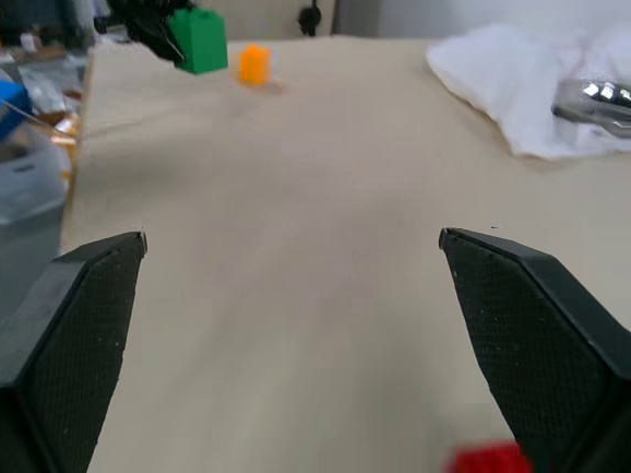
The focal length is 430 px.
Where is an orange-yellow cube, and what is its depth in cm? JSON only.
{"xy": [256, 60], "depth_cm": 52.6}
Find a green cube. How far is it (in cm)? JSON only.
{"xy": [198, 30], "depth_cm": 34.4}
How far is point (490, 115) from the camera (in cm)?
48.5
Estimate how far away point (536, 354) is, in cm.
6.8
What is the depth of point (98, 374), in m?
0.074
